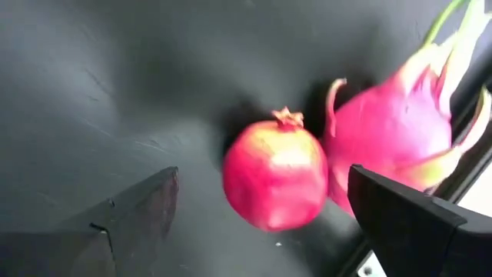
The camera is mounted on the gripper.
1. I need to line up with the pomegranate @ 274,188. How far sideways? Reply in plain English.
Looks like 0.4 inches right.
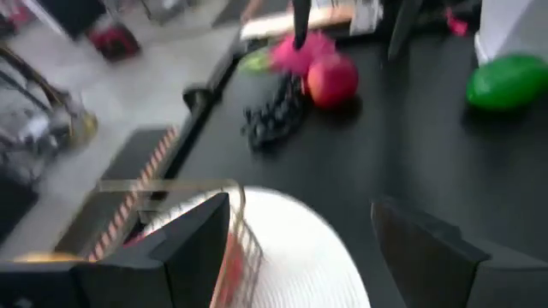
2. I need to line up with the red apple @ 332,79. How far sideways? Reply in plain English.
Looks like 2.9 inches right.
